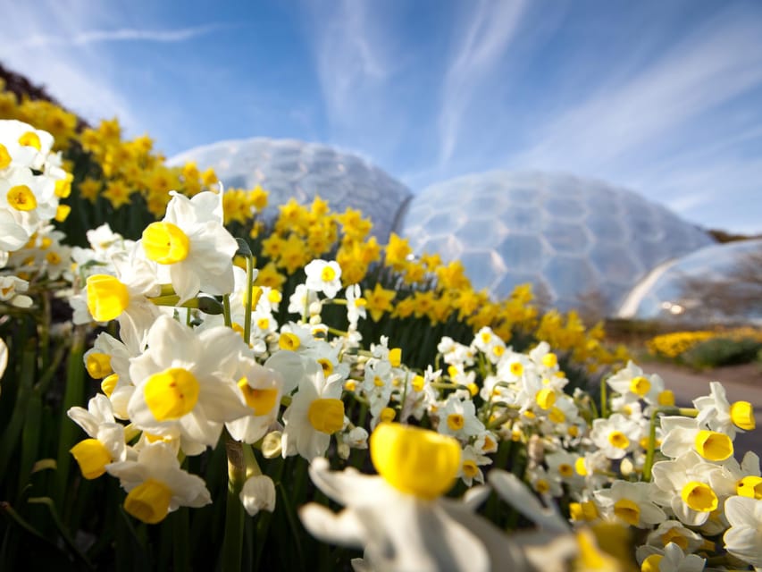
Input: Under 22 cm from the camera, the white daffodil located at (188, 383)? (yes/no)
Output: Yes
Input: Quick one: depth of point (175, 378)? Round it.
Output: About 15 cm
Input: Looking at this photo, what's the depth of point (198, 350)? Round it.
Output: About 16 cm
Input: What's the camera depth reading for point (236, 355)? Round it.
Output: About 16 cm
